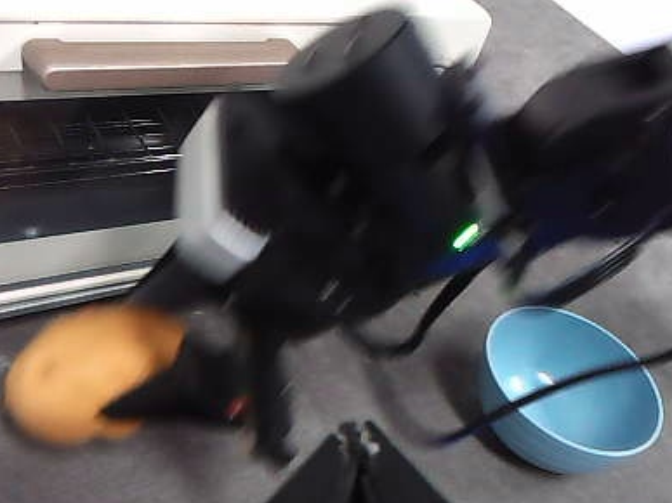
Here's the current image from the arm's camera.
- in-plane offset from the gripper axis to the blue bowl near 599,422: 15.9 centimeters to the right, 19.3 centimeters down
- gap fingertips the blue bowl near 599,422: 43.1 centimeters
